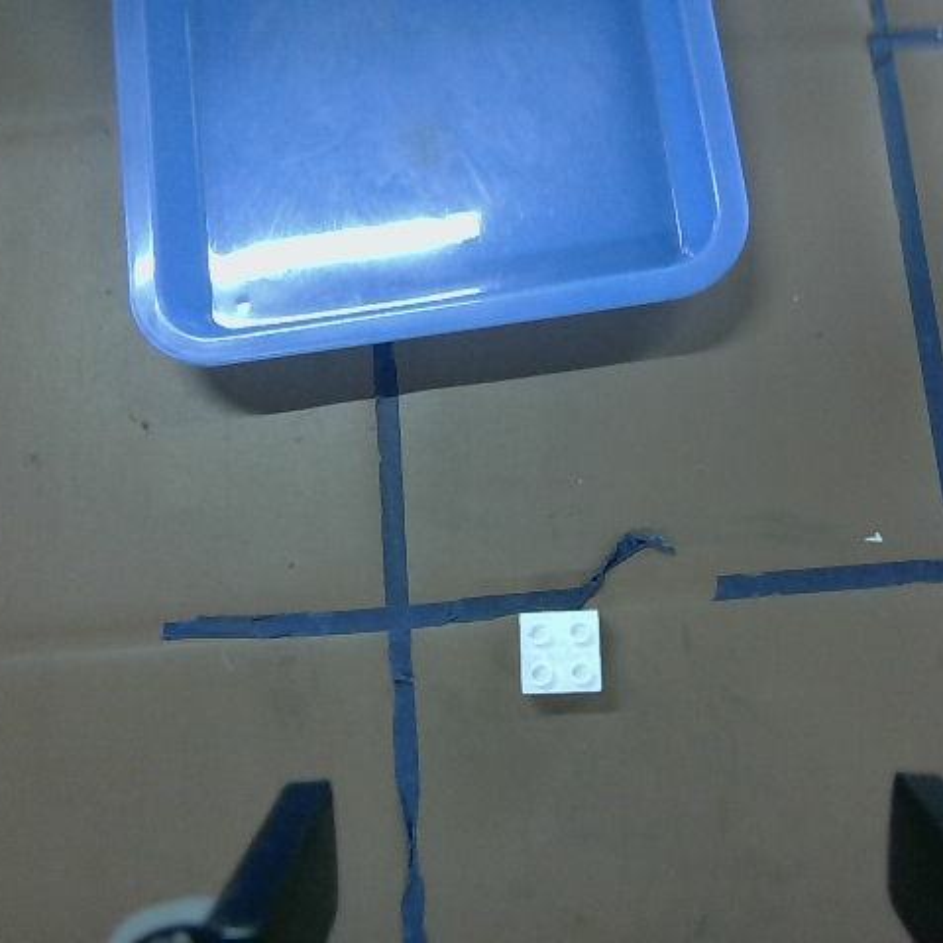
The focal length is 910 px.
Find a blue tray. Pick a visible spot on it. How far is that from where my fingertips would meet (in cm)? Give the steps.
Where the fingertips would meet: at (607, 800), depth ≈ 16.0 cm
Blue tray: at (354, 171), depth ≈ 42.4 cm
Ahead = object depth - fingertip depth = 42.4 - 16.0 = 26.4 cm
Right of the fingertips ≈ -9.8 cm
Down from the fingertips ≈ -19.7 cm
Distance = √(ahead² + right² + down²) = √(26.4² + (-9.8)² + (-19.7)²) = 34.4 cm
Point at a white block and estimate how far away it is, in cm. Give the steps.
Position in the image: (560, 643)
Opposite edges: (559, 611), (562, 692)
Span in the image = √((562 - 559)² + (692 - 611)²) = 81 px
True span ≈ 3.1 cm
Depth = focal length × true span / span in the image = 910 × 3.1 / 81 = 34.8 cm
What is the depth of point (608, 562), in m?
0.385
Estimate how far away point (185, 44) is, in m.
0.440
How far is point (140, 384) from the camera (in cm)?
41.2
